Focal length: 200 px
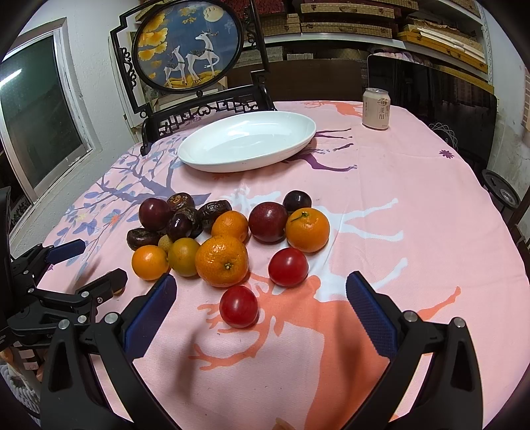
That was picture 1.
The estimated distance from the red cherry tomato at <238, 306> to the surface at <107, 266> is 20 centimetres.
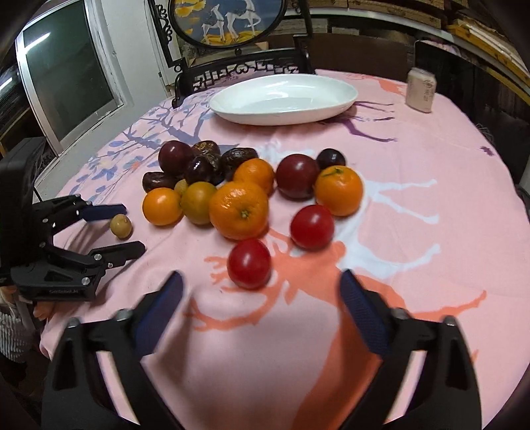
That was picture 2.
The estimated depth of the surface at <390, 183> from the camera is 17 centimetres.
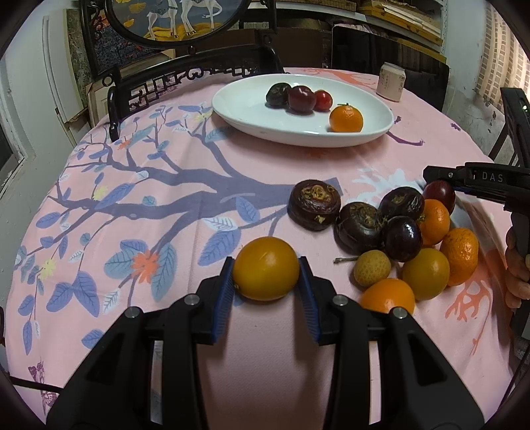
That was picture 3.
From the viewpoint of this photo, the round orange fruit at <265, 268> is 10 centimetres away.
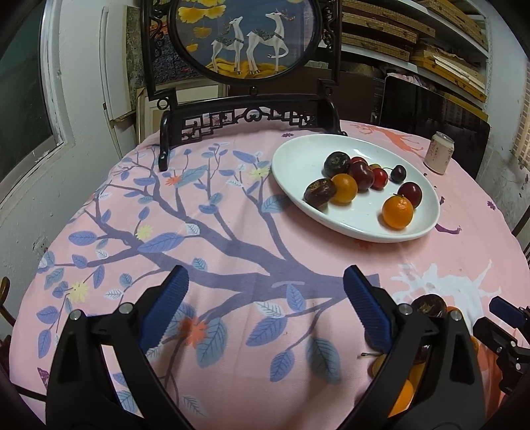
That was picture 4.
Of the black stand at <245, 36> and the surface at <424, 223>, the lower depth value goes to the surface at <424, 223>.
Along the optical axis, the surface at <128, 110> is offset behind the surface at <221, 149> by 67 centimetres.
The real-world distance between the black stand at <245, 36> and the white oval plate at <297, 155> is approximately 26 centimetres.
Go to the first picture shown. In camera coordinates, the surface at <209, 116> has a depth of 54 centimetres.
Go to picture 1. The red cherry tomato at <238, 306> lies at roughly 13 centimetres from the camera.
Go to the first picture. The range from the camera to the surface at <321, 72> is 92 centimetres.
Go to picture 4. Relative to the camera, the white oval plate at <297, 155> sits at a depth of 32 centimetres.
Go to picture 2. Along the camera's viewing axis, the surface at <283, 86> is 38 centimetres out.
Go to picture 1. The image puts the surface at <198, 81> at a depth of 45 centimetres.
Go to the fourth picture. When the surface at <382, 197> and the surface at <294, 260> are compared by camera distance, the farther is the surface at <382, 197>.
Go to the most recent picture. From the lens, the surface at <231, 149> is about 36 centimetres away.
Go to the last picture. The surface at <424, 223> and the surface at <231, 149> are 34 centimetres apart.
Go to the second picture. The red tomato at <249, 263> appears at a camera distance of 12 centimetres.
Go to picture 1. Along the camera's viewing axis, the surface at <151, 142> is 52 centimetres out.
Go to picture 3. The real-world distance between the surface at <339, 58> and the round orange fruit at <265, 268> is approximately 311 centimetres.
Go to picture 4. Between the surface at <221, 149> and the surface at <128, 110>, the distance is 122 centimetres.
